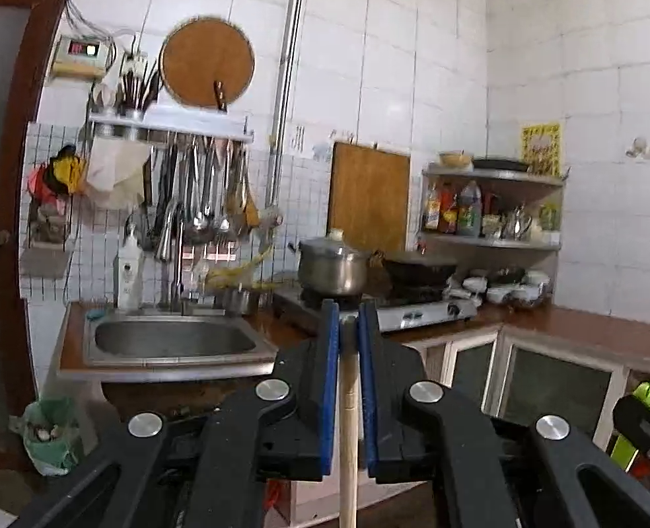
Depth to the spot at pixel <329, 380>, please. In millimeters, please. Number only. 92
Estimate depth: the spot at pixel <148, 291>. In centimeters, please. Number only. 135.0
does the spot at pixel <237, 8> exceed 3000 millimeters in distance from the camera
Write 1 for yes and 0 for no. 0
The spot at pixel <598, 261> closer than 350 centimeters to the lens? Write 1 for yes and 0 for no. 1
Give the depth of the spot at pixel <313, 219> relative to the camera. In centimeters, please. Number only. 166.4
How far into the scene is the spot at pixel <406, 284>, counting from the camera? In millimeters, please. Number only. 1520
